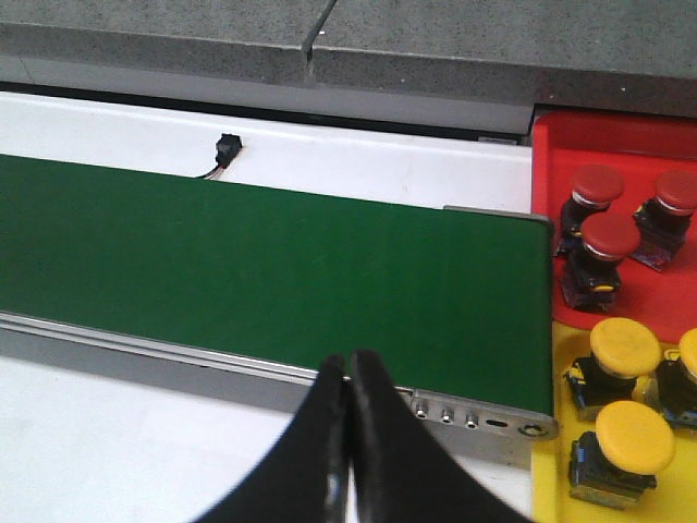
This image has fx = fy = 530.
**5 cm wide hole, the yellow button seen at x=635, y=438 pass or not
Reply YES or NO.**
YES

**Could you tell me how far apart the long green conveyor belt seen at x=284, y=277 and the yellow button seen at x=635, y=438 really are? Answer in a sentence.**
A straight line from the long green conveyor belt seen at x=284, y=277 to the yellow button seen at x=635, y=438 would be 22.5 cm long.

**Of the long green conveyor belt seen at x=284, y=277 and the yellow button seen at x=635, y=438, which lies nearer to the camera? Answer in a sentence.**
Between the long green conveyor belt seen at x=284, y=277 and the yellow button seen at x=635, y=438, the one that comes first in depth is the yellow button.

